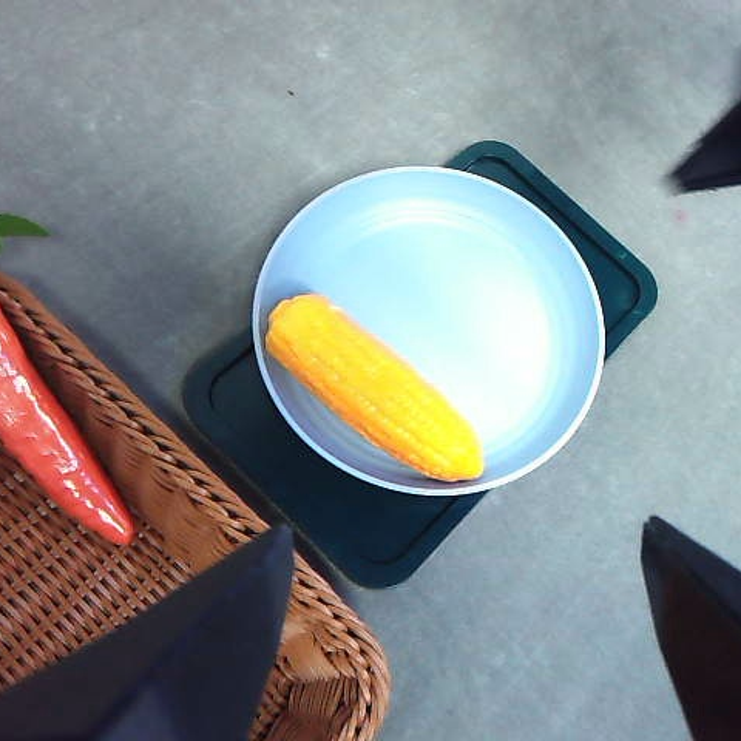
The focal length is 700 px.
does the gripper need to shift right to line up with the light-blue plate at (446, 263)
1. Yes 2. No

2

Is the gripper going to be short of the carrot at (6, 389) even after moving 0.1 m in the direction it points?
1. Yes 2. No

1

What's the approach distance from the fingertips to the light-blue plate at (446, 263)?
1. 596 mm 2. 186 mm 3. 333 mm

3

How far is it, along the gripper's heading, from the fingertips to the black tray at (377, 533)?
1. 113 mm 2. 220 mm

2

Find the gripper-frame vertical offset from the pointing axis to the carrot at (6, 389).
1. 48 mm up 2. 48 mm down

2

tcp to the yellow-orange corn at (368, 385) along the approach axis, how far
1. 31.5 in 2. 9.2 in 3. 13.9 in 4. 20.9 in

2

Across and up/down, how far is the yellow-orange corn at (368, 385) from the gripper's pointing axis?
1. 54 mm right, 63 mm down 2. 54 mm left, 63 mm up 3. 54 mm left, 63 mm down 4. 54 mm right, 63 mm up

3

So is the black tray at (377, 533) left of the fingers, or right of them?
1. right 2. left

2

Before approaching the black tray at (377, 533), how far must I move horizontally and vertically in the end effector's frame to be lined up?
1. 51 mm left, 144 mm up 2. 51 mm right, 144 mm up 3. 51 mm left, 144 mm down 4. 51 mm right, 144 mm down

3

